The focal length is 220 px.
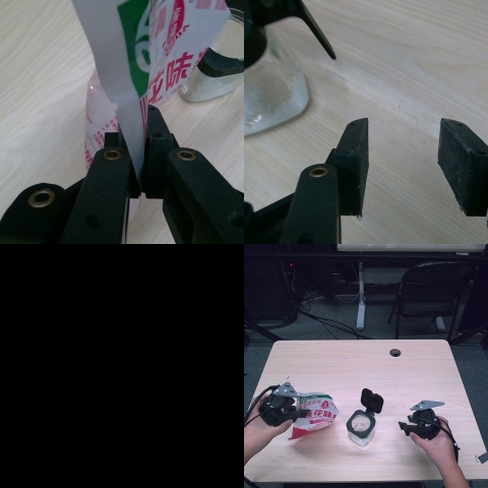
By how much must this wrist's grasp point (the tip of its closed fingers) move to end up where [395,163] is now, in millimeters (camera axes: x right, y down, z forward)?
(3, 23, 48)

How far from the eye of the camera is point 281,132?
187 mm

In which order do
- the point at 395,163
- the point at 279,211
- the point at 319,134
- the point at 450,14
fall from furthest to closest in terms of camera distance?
the point at 450,14, the point at 319,134, the point at 395,163, the point at 279,211

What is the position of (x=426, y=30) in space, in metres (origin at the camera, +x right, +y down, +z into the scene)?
(0.058, -0.087, 0.207)

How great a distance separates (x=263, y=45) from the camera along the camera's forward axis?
12.7cm

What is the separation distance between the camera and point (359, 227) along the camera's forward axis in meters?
0.146

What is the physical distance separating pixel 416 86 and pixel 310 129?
0.308 ft

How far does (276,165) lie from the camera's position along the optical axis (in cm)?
17.5

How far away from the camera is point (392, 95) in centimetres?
18.4

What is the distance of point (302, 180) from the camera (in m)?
0.067

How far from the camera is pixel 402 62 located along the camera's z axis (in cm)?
19.6

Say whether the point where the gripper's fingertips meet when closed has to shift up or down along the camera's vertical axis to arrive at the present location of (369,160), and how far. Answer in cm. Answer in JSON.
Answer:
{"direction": "down", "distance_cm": 2.2}

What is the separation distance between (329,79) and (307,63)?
0.031 meters

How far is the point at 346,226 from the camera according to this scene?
0.485 ft

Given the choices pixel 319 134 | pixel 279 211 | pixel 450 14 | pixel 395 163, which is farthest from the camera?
pixel 450 14

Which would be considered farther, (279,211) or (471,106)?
(471,106)

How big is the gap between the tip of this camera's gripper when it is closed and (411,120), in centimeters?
6.3

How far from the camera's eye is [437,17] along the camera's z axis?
0.698 ft

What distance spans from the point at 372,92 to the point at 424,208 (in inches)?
3.92

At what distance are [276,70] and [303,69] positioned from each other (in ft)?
0.076

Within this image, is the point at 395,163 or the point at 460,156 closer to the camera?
the point at 460,156

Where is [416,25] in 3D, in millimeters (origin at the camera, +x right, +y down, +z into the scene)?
(50, -95, 213)

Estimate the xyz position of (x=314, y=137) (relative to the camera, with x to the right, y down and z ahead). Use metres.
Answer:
(-0.040, 0.013, 0.180)

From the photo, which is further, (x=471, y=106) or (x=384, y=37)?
(x=384, y=37)

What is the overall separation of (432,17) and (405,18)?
2.7 centimetres

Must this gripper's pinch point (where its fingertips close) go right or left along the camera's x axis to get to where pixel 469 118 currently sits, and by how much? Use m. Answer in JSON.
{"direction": "right", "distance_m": 0.061}

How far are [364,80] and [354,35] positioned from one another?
57 mm
